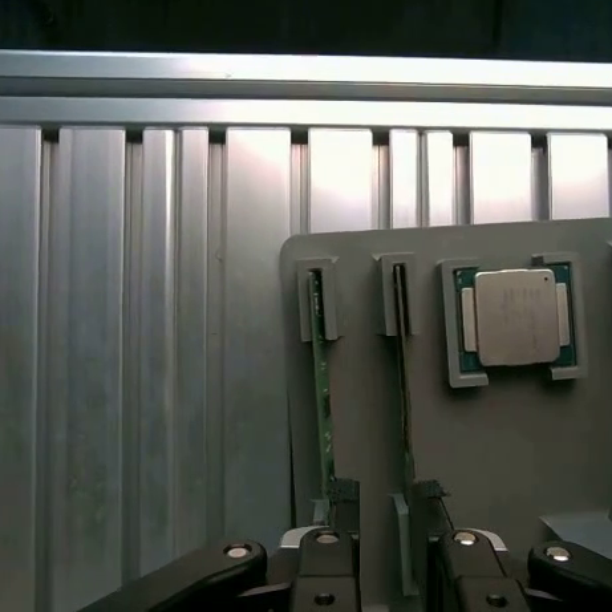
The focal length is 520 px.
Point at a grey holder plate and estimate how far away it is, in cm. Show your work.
Pixel: (525, 446)
Edge pixels: (488, 226), (506, 544)
Apparent size = sqrt((506 - 488)^2 + (544 - 226)^2) = 319 px
Real size ≈ 15.1 cm
Depth = focal length * real size / apparent size = 520 * 15.1 / 319 = 24.6 cm
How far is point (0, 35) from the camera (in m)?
1.092
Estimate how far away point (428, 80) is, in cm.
26.0
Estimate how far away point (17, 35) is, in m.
1.094
